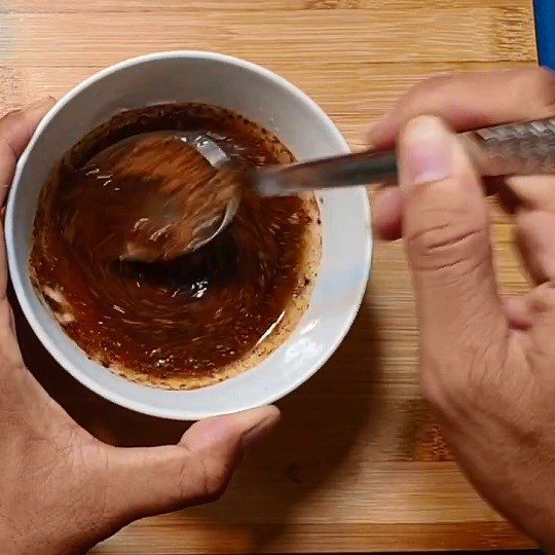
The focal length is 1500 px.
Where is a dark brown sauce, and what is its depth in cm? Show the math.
Pixel: (184, 289)
Endpoints: (34, 235), (309, 285)
Span in the image = √((309 − 34)² + (285 − 235)²) = 280 px
Actual span ≈ 9.3 cm
Depth = focal length × actual span / span in the image = 1500 × 9.3 / 280 = 49.8 cm
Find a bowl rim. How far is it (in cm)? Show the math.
Pixel: (23, 281)
Endpoints: (161, 416), (192, 49)
Span in the image = √((192 − 161)² + (416 − 49)²) = 368 px
Actual span ≈ 11.0 cm
Depth = focal length × actual span / span in the image = 1500 × 11.0 / 368 = 44.8 cm
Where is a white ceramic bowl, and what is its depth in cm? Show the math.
Pixel: (261, 110)
Endpoints: (113, 67), (292, 387)
Span in the image = √((292 − 113)² + (387 − 67)²) = 367 px
Actual span ≈ 11.4 cm
Depth = focal length × actual span / span in the image = 1500 × 11.4 / 367 = 46.6 cm
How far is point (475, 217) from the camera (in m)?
0.410
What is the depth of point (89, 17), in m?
0.517
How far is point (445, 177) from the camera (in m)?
0.411
